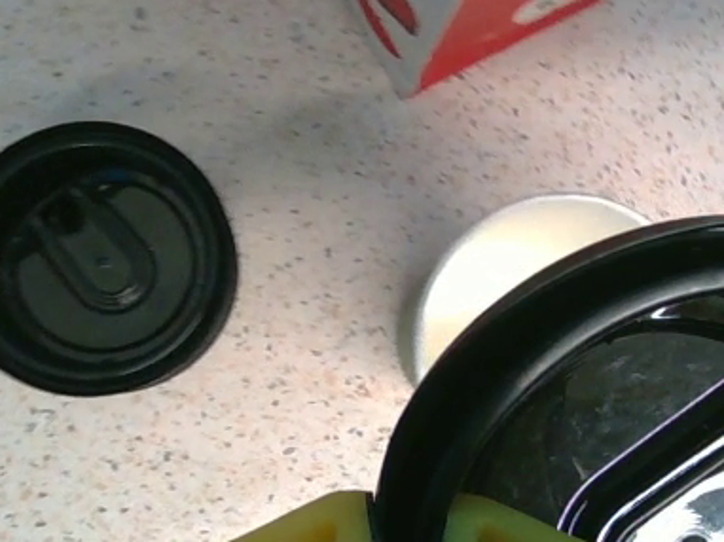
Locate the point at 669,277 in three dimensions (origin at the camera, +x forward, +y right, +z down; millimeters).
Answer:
(78, 33, 1)

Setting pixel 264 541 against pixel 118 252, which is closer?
pixel 264 541

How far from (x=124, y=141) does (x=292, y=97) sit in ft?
0.285

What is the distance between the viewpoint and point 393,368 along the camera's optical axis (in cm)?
30.9

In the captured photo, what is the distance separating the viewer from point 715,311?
93 millimetres

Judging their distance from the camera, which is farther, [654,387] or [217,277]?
[217,277]

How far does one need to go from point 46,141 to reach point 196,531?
15.8cm

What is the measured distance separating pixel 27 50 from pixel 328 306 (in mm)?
158

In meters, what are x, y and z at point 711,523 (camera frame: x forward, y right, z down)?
(0.099, 0.048, 0.035)

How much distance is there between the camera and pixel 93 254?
25.7 cm

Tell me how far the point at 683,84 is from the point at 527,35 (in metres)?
0.080

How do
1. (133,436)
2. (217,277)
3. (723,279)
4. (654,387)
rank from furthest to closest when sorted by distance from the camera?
(133,436), (217,277), (654,387), (723,279)

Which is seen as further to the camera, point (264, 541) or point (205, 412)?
point (205, 412)

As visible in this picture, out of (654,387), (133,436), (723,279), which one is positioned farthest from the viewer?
(133,436)

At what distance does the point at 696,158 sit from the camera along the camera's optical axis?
0.334 meters

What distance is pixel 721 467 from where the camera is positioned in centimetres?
9.7

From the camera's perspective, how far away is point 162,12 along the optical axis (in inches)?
12.08

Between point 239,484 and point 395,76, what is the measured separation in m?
0.179

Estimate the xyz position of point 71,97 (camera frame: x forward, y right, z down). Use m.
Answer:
(0.300, -0.116, -0.070)

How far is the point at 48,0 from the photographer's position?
11.86 inches

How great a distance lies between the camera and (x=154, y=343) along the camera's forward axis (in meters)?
0.250

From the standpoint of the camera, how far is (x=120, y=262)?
0.845 ft

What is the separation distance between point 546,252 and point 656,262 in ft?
0.449
